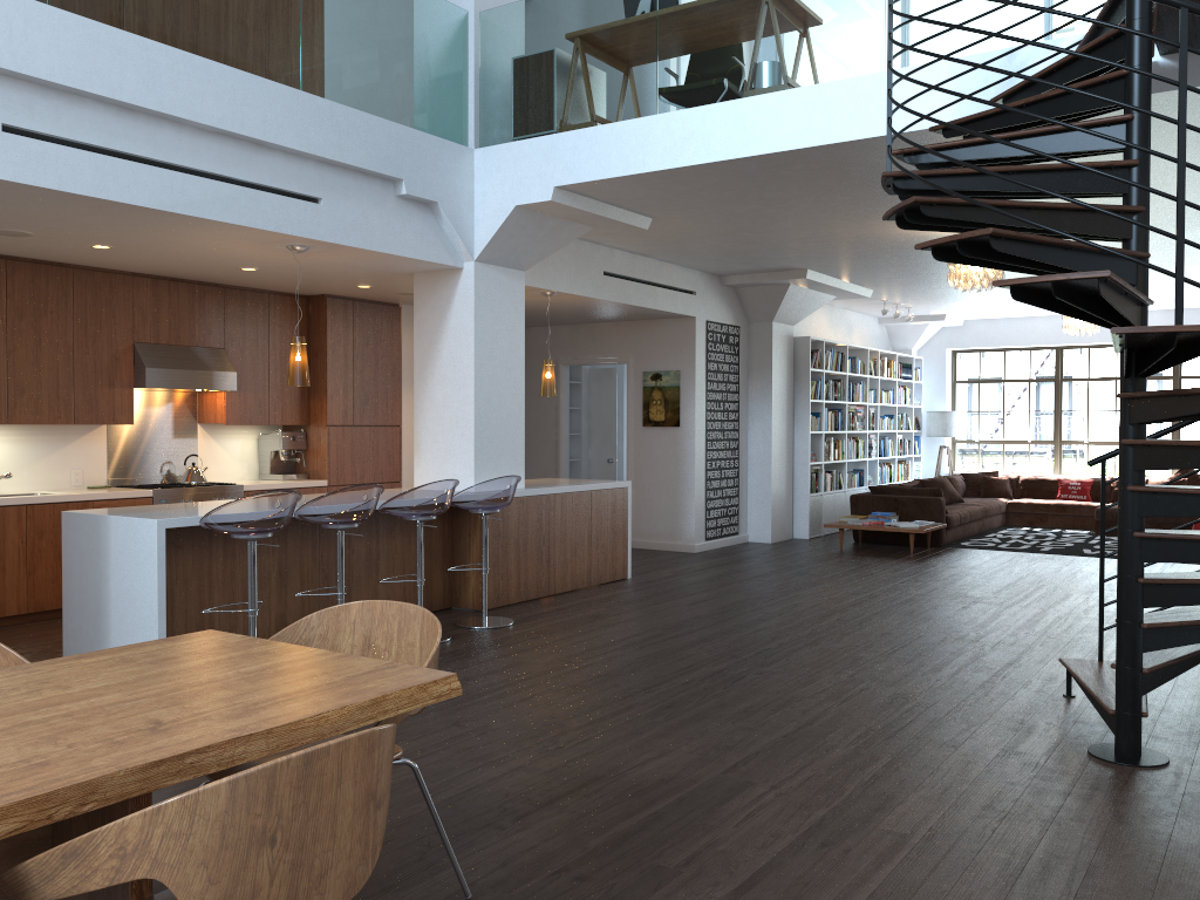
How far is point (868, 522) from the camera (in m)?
11.43
